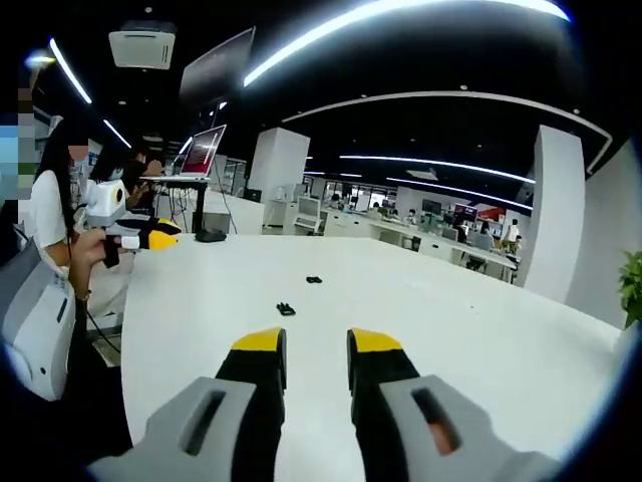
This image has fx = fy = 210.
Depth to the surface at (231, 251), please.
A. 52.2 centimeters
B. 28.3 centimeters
A
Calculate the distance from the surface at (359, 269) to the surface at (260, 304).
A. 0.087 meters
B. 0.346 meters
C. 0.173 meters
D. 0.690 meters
B
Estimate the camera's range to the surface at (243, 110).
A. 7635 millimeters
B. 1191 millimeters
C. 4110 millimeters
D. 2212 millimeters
C
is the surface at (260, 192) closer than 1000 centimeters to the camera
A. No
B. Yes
B
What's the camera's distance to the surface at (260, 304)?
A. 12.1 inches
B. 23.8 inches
A
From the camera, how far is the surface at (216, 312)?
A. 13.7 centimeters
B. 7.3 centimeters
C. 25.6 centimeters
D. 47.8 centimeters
C
